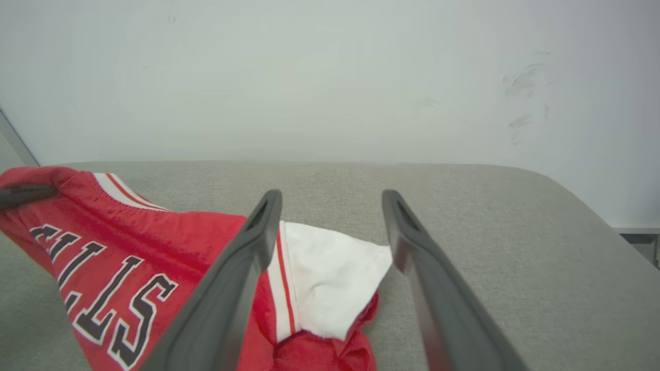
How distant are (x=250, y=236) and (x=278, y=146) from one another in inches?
22.86

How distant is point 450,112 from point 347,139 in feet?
0.79

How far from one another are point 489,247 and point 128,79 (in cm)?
80.0

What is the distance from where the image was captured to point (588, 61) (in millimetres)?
481

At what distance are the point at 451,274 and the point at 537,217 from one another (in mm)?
340

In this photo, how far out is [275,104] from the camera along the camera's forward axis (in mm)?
589

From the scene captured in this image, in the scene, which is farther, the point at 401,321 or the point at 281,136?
the point at 281,136

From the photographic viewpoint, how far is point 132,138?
2.214ft

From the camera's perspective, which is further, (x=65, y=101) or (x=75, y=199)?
(x=65, y=101)

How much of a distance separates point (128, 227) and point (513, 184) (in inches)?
19.46

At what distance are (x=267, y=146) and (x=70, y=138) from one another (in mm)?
598

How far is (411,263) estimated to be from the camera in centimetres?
7.8

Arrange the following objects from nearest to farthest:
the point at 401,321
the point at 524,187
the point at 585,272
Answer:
1. the point at 401,321
2. the point at 585,272
3. the point at 524,187

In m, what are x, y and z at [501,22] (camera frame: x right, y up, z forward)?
(0.330, 0.306, 0.466)

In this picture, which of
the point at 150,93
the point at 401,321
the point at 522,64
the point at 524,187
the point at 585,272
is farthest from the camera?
the point at 150,93

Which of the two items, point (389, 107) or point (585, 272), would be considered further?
point (389, 107)

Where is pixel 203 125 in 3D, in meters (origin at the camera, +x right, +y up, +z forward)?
(-0.317, 0.143, 0.633)

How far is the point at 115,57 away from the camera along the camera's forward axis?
1.857 ft

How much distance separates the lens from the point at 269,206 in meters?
0.10

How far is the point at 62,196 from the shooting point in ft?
0.72

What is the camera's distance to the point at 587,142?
0.56m

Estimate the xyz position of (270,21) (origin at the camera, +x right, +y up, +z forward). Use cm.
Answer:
(-11.9, 32.6, 50.4)

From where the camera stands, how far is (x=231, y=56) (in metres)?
0.54
